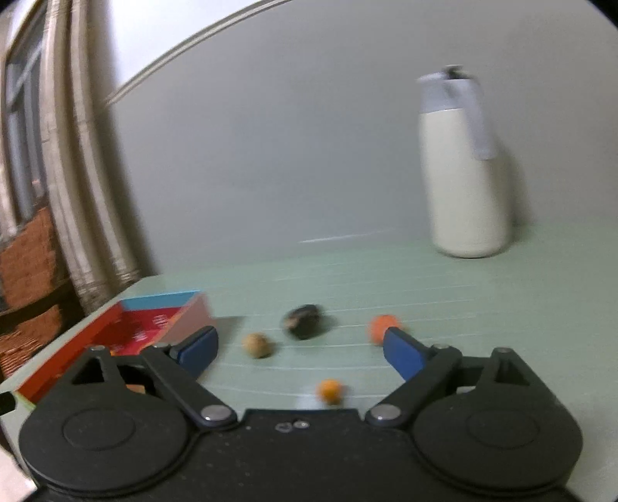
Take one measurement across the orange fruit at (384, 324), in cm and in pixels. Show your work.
Actual span ≈ 3.0 cm
Edges: (370, 338), (394, 316)
Apparent span = √((394 − 370)² + (338 − 316)²) = 33 px
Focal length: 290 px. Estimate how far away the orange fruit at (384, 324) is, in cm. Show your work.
Depth = focal length × actual span / apparent span = 290 × 3.0 / 33 = 26.4 cm
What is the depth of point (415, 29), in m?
0.357
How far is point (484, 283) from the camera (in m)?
0.299
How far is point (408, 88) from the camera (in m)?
0.409
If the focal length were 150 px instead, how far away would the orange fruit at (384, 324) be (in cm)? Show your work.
Depth = focal length × actual span / apparent span = 150 × 3.0 / 33 = 13.6 cm
